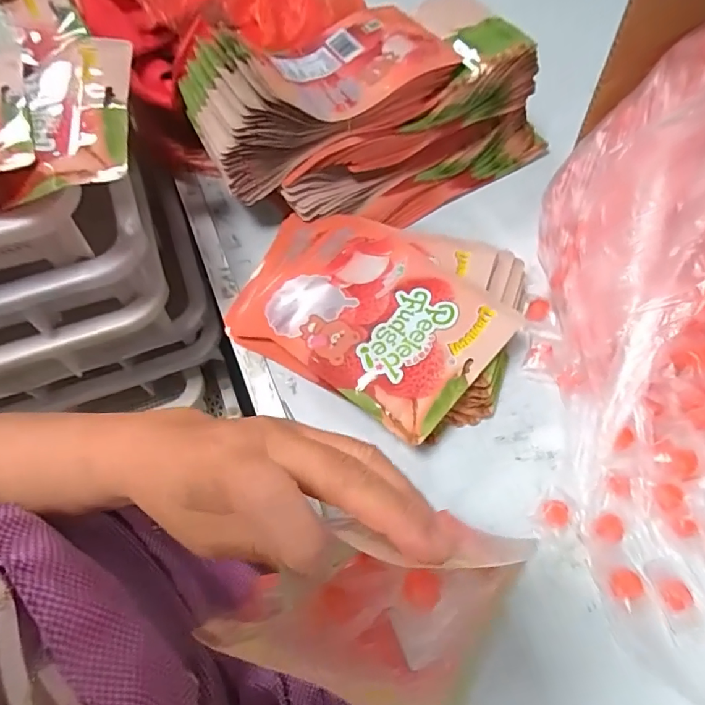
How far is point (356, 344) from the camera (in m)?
0.41
